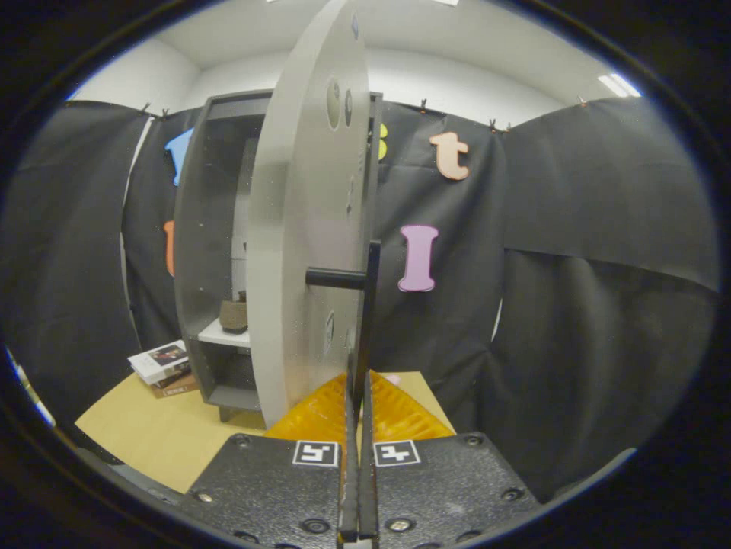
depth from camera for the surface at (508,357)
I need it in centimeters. Around 108.8 centimeters
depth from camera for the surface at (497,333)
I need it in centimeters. Around 113.6 centimeters
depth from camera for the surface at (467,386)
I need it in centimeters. Around 113.2 centimeters
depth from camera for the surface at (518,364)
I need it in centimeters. Around 103.4 centimeters
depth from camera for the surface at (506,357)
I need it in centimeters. Around 109.4 centimeters
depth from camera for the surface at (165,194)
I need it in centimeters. Around 81.3 centimeters
